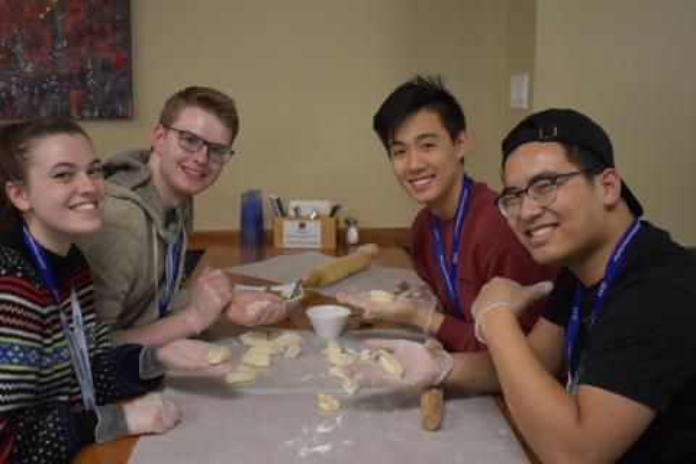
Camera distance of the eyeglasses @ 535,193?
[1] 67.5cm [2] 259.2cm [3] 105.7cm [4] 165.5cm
4

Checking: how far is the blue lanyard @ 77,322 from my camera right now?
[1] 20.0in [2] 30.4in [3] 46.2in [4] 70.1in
4

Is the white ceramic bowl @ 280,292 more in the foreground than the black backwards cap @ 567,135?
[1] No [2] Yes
1

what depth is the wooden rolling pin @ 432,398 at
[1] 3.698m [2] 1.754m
2

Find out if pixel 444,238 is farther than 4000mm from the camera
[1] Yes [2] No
2

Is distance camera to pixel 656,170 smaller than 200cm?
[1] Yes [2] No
2

